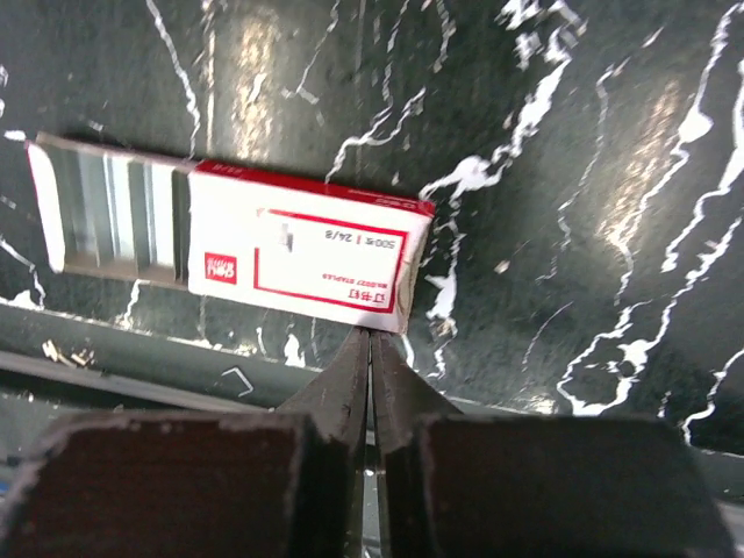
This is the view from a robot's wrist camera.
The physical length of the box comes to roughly 11.8 centimetres.
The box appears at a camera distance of 13.5 centimetres.
